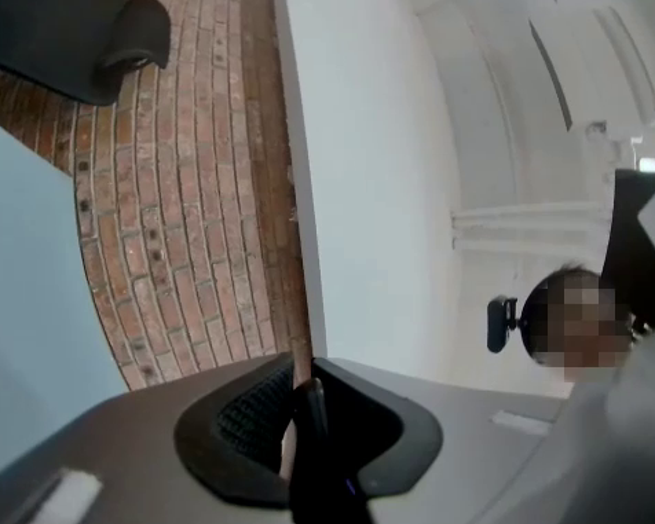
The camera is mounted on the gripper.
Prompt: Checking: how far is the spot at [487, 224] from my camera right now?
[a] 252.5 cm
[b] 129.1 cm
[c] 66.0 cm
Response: b

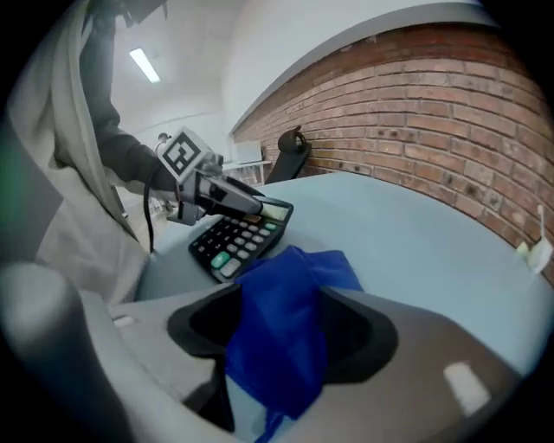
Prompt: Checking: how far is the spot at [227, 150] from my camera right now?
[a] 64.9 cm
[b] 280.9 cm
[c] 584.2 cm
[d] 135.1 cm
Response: b

